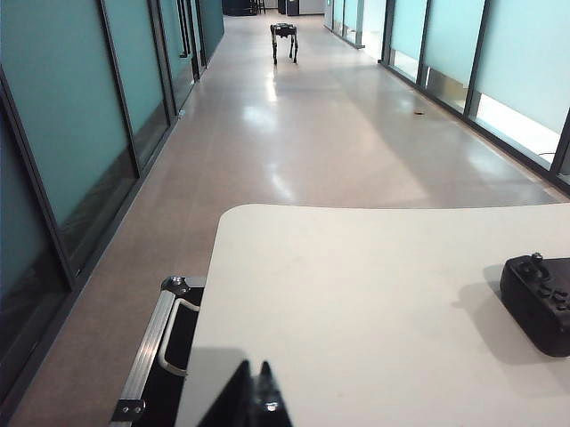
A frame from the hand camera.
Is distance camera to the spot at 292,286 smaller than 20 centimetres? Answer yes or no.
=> no
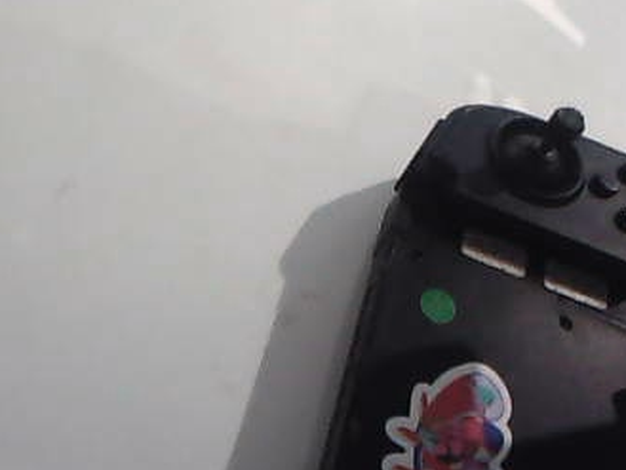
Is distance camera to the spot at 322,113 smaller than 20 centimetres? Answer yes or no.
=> no
